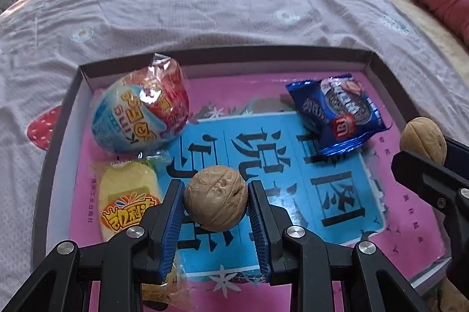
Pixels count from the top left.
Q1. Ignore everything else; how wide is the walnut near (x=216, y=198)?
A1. 3.0 cm wide.

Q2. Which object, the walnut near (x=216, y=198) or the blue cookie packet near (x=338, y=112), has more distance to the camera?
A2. My answer is the blue cookie packet.

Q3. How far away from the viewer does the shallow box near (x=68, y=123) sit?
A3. It's 16.3 cm away.

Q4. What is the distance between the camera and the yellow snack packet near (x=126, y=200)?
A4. Close to 12.2 cm.

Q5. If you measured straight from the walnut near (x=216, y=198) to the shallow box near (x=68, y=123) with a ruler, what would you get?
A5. They're about 13.7 cm apart.

